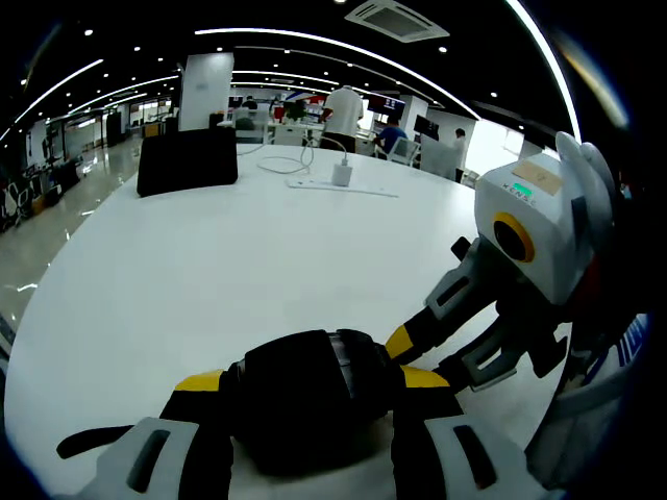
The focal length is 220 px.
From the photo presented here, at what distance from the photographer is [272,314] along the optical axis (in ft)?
0.638

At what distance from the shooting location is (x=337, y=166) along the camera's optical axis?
0.486 metres

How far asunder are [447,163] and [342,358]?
1834 millimetres

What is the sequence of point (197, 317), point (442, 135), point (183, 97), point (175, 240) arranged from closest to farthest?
point (197, 317) → point (175, 240) → point (183, 97) → point (442, 135)

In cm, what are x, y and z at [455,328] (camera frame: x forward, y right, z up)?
(13.0, 9.4, -4.5)

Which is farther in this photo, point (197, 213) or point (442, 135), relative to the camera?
point (442, 135)

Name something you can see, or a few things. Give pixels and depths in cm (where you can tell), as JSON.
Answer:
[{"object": "table", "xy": [210, 271], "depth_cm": 21.9}, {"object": "pale label", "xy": [529, 176]}, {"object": "tape measure", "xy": [314, 411], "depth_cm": 6.4}]

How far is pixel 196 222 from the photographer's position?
291 millimetres

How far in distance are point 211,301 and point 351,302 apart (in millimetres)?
140

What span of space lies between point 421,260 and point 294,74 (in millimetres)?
6987

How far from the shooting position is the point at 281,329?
0.600ft

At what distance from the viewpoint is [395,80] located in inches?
166.00

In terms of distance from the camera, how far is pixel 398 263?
11.78 inches

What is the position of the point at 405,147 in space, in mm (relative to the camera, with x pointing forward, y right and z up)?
(2698, 1214, 1675)

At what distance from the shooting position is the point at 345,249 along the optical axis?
30.0 cm

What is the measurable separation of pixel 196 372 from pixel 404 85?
7.046 meters

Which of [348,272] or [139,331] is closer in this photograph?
[139,331]

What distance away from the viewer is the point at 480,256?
0.125 m
